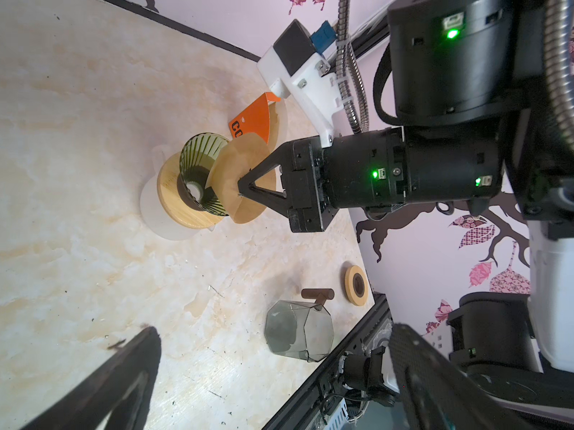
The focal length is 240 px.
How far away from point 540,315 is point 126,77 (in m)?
0.580

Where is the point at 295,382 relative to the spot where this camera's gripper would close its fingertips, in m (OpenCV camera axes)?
(0.020, 0.258, 0.388)

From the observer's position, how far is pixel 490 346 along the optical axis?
0.288m

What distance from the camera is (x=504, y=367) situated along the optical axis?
0.882 feet

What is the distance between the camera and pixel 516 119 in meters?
0.146

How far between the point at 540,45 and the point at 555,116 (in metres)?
0.032

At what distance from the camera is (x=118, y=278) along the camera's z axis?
30.7 cm

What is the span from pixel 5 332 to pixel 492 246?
2.920ft

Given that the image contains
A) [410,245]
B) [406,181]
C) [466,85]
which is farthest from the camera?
[410,245]

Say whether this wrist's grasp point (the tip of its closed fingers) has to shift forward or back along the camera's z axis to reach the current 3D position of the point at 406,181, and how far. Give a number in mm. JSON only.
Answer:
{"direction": "forward", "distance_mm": 76}

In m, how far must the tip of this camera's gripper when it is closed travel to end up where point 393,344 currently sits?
0.048

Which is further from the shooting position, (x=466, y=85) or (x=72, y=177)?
(x=72, y=177)

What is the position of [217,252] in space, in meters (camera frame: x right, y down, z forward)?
(-0.123, 0.061, 0.419)

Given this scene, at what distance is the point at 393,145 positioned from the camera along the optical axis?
170 mm

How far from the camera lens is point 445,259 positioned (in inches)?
27.75

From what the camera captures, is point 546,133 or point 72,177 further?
point 72,177

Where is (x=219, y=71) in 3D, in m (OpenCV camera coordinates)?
(-0.152, -0.300, 0.515)

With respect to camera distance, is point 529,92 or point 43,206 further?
point 43,206

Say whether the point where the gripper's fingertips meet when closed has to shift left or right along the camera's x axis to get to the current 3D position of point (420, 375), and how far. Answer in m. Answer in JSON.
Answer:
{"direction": "right", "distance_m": 0.049}

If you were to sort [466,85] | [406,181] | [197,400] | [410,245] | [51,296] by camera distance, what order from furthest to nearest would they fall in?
[410,245] > [197,400] > [51,296] > [406,181] > [466,85]

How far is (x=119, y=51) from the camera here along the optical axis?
1.193 feet

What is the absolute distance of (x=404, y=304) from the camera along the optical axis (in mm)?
797

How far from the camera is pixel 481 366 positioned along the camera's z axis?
0.929 ft

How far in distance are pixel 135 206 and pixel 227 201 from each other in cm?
17.1

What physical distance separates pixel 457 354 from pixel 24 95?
0.617m

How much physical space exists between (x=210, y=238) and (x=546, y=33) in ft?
1.345

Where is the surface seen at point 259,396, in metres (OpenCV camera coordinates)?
(-0.048, 0.289, 0.421)
